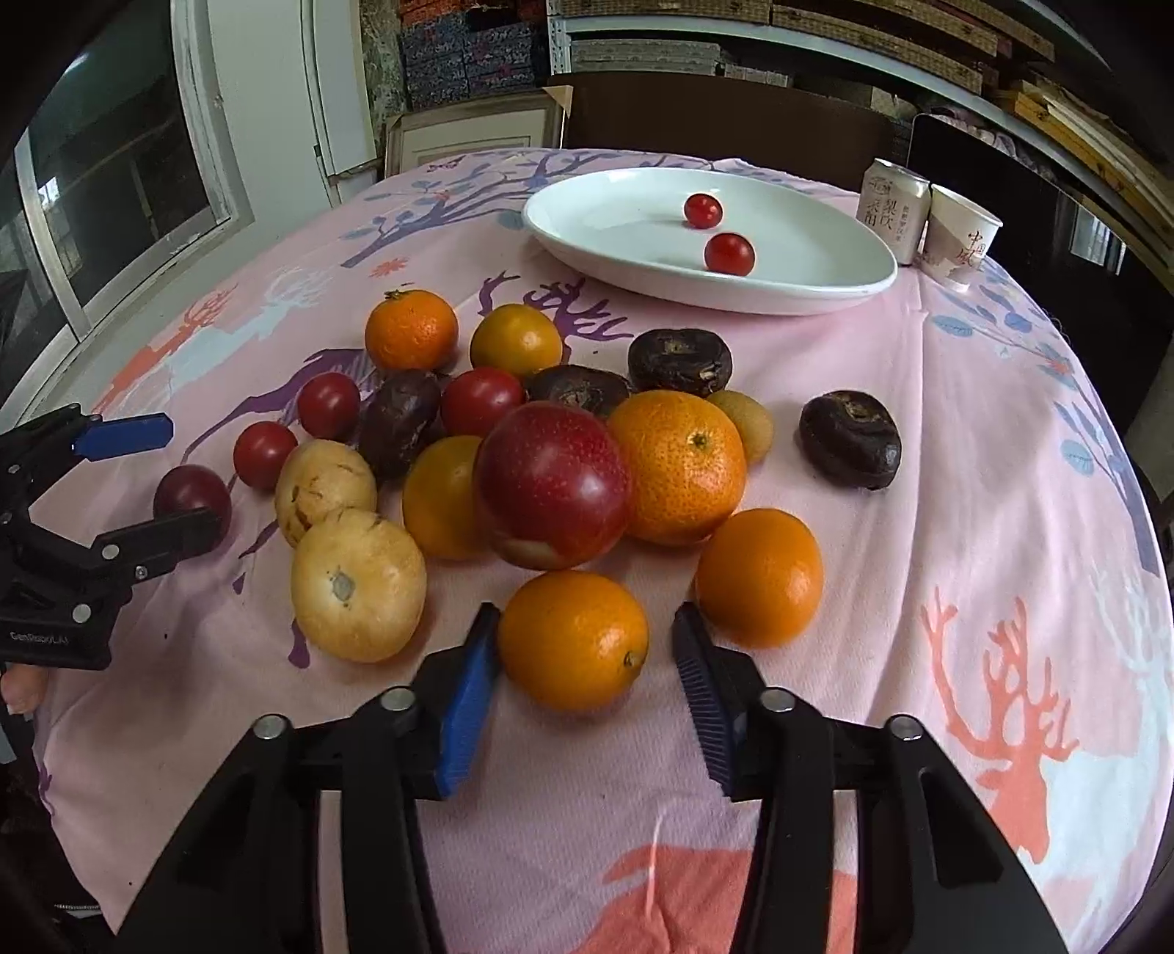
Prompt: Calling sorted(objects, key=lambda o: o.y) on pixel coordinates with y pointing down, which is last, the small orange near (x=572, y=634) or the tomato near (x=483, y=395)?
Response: the small orange

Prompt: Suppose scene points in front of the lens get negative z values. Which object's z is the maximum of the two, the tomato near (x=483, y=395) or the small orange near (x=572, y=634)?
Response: the small orange

